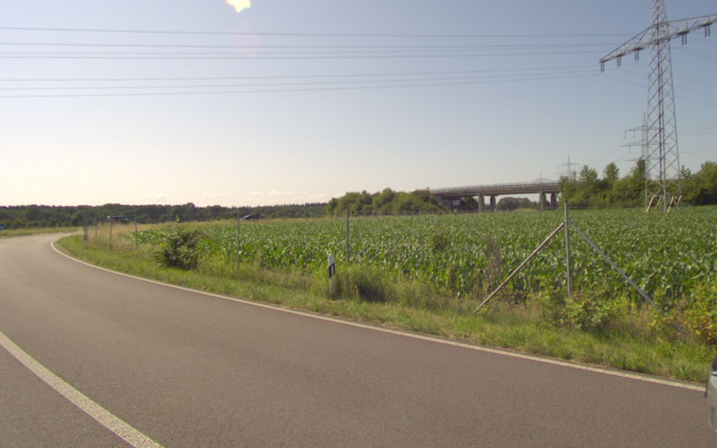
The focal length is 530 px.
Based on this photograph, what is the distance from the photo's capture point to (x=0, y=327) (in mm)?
8530

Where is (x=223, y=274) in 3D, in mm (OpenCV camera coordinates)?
(-3855, 1409, 15803)

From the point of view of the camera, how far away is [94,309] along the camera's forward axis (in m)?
10.4

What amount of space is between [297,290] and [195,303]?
2.45 meters

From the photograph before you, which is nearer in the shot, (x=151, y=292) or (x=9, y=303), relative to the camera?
(x=9, y=303)

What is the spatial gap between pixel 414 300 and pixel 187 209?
6405 centimetres

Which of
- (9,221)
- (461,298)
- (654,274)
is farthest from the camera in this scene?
(9,221)

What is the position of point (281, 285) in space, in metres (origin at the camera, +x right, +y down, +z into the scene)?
(-1.87, 1.48, 13.42)

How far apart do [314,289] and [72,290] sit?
6257 mm

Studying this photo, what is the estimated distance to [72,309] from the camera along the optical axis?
1036 centimetres

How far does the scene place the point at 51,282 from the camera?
15774 millimetres

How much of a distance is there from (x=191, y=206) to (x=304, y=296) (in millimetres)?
61893

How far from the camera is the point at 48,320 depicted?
30.3 ft

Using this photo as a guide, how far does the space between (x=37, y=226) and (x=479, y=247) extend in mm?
61268

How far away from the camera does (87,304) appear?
1103 centimetres

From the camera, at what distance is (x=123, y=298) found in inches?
470

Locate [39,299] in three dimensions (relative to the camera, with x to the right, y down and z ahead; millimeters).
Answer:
(-6740, 1547, 11867)

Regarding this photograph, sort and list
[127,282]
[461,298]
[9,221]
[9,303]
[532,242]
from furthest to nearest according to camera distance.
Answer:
[9,221] → [532,242] → [127,282] → [9,303] → [461,298]

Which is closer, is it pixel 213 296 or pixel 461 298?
pixel 461 298

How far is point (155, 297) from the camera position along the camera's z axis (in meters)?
12.2

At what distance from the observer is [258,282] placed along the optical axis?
14.4 m

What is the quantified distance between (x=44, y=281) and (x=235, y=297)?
7581 millimetres
